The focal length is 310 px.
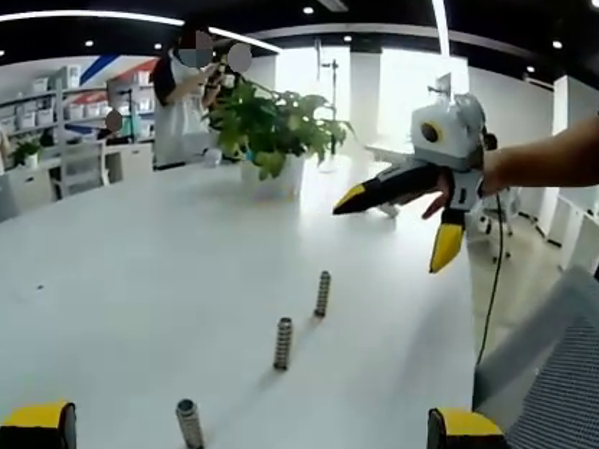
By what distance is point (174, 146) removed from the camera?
1359 millimetres

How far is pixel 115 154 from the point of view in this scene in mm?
2491

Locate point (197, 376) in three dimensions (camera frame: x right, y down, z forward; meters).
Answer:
(-0.093, 0.141, 0.249)

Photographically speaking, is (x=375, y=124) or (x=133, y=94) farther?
(x=375, y=124)

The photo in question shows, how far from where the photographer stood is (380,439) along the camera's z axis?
0.199 meters

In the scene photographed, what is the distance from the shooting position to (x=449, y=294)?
0.425 meters

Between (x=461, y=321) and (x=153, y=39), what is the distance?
18.439ft

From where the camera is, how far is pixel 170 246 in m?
0.515

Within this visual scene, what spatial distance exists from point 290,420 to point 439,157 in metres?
0.310

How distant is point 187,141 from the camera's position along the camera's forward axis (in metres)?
1.359

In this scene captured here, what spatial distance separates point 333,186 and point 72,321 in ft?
2.901

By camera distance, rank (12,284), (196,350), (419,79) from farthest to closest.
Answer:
(419,79)
(12,284)
(196,350)

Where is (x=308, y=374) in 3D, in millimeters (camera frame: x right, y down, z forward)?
(12, 142, 266)

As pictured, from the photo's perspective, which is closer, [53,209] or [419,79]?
[53,209]

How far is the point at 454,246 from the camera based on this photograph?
0.293m

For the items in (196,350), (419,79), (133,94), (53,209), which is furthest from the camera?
(419,79)

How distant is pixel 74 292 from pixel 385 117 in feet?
16.311

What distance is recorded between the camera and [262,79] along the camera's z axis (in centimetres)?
530.3

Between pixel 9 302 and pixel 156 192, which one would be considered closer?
pixel 9 302

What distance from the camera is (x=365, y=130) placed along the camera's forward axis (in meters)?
4.865

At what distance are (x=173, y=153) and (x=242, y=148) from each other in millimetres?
731

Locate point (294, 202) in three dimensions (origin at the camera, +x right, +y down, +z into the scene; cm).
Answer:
(-1.3, -6.0, 82.1)

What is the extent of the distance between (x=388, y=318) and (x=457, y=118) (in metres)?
0.251
